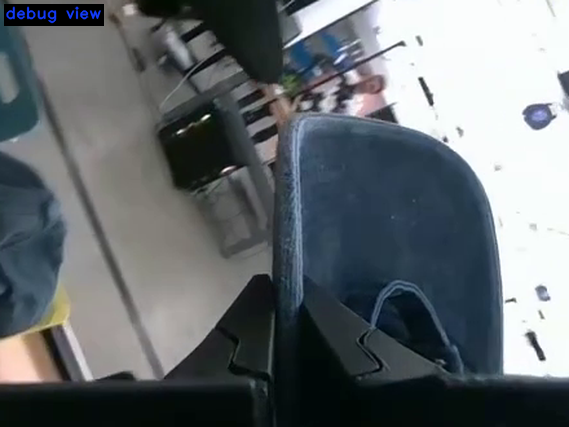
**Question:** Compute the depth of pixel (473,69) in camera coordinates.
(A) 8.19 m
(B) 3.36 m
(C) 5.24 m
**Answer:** (B)

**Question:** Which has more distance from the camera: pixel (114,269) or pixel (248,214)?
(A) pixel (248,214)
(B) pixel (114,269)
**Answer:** (A)

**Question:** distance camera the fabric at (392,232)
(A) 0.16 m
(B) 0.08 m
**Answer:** (A)

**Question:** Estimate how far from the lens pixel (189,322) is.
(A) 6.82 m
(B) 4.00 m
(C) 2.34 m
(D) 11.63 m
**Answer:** (C)

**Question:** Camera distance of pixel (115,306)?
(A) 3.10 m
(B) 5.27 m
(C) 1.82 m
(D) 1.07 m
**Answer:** (C)

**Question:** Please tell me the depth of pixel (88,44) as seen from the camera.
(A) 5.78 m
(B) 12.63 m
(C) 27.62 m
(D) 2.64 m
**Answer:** (D)

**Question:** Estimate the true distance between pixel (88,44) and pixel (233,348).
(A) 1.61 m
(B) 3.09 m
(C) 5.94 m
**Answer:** (B)

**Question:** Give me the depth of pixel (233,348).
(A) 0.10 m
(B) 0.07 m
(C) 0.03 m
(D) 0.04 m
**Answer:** (B)

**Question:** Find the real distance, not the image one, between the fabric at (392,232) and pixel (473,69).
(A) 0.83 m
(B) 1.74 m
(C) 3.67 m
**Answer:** (C)

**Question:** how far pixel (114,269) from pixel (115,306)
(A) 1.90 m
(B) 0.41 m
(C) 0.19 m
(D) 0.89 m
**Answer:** (C)

